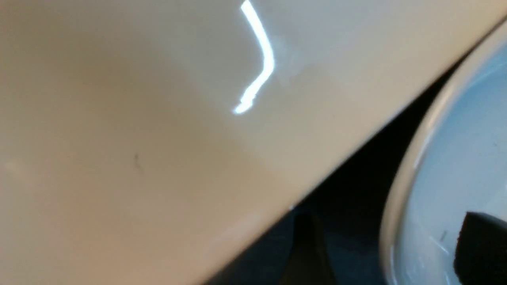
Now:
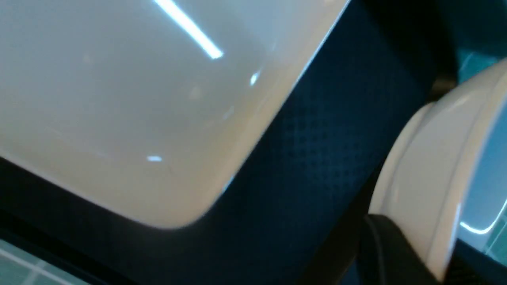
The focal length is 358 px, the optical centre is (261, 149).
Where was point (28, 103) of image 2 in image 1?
out of view
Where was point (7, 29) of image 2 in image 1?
out of view
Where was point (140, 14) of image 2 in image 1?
out of view
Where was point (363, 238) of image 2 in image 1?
on the gripper
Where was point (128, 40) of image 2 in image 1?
out of view
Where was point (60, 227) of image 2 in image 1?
out of view
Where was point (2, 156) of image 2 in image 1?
out of view
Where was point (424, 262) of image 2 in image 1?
on the gripper
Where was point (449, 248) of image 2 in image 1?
on the gripper
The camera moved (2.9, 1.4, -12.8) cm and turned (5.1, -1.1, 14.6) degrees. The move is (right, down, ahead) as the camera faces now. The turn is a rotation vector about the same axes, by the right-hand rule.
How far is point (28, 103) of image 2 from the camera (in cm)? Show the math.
Match in image 1: out of view, so can't triangulate
Depth by eye ~ 19.3 cm
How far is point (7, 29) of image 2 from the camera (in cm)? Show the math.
Match in image 1: out of view, so can't triangulate
Depth by eye ~ 18.0 cm
